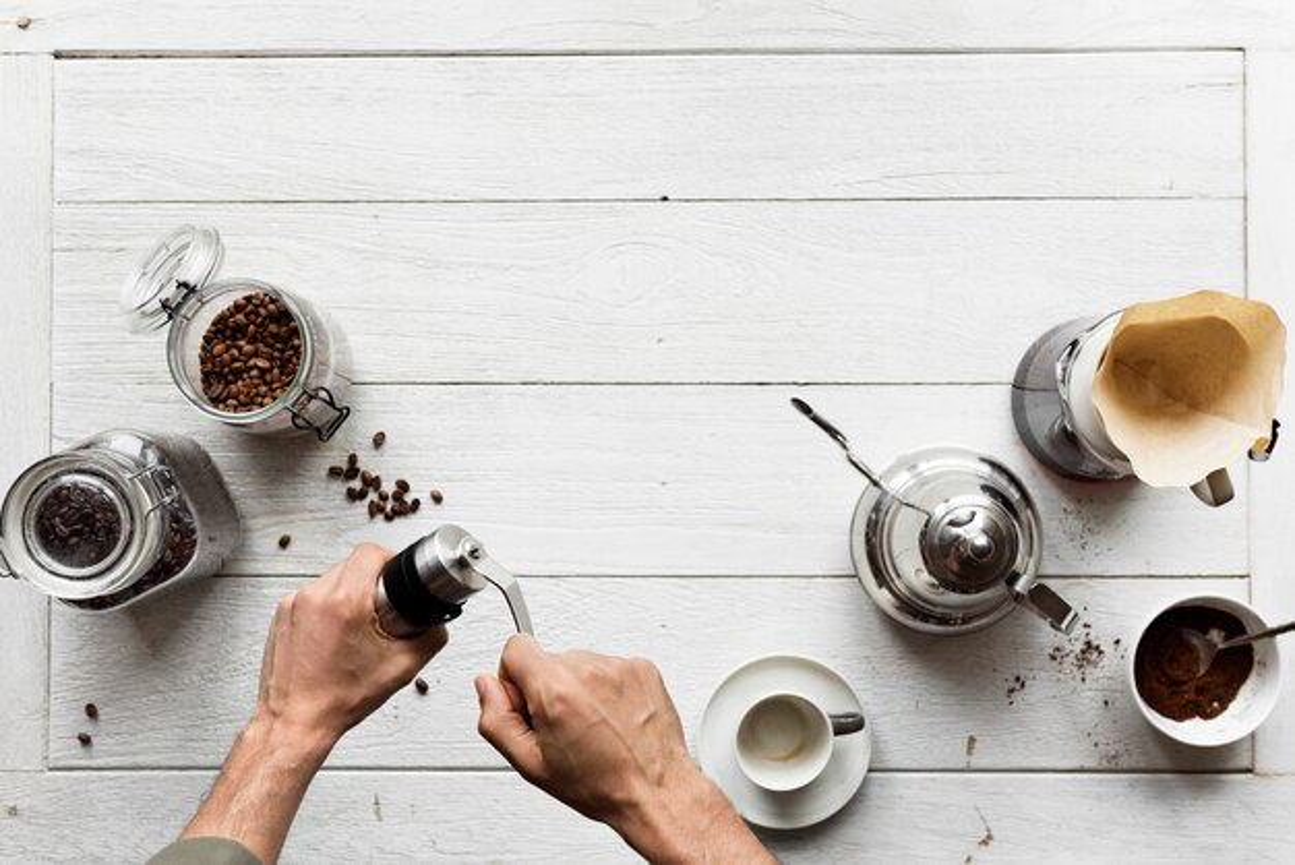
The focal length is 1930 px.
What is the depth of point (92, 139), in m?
1.543
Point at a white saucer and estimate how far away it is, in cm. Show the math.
Pixel: (749, 696)
Edge pixels: (743, 665), (822, 820)
Apparent size = √((822 - 743)² + (820 - 665)²) = 174 px
Real size ≈ 13.5 cm
Distance from the camera = focal length × real size / apparent size = 1930 × 13.5 / 174 = 149.7 cm
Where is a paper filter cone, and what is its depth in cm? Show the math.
Pixel: (1190, 383)
Edge pixels: (1124, 452), (1267, 305)
Apparent size = √((1267 - 1124)² + (452 - 305)²) = 205 px
Real size ≈ 14.5 cm
Distance from the camera = focal length × real size / apparent size = 1930 × 14.5 / 205 = 136.5 cm
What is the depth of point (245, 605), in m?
1.526
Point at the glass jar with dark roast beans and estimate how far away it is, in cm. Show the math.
Pixel: (238, 340)
Edge pixels: (143, 261), (342, 423)
Apparent size = √((342 - 143)² + (423 - 261)²) = 257 px
Real size ≈ 19.6 cm
Distance from the camera = focal length × real size / apparent size = 1930 × 19.6 / 257 = 147.2 cm
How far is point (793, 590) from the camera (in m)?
1.521
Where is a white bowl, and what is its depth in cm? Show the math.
Pixel: (1246, 698)
Edge pixels: (1190, 743), (1256, 613)
Apparent size = √((1256 - 1190)² + (743 - 613)²) = 146 px
Real size ≈ 11.3 cm
Distance from the camera = focal length × real size / apparent size = 1930 × 11.3 / 146 = 149.4 cm
